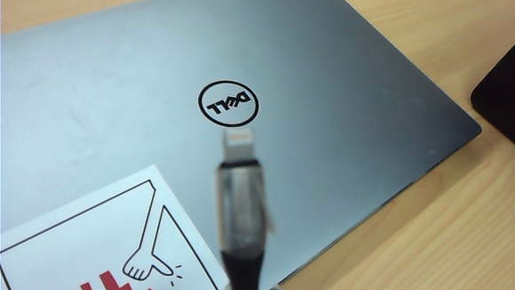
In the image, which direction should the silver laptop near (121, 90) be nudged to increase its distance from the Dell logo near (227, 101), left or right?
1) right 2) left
2)

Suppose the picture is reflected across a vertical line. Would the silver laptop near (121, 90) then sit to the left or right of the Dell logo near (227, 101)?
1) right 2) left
1)

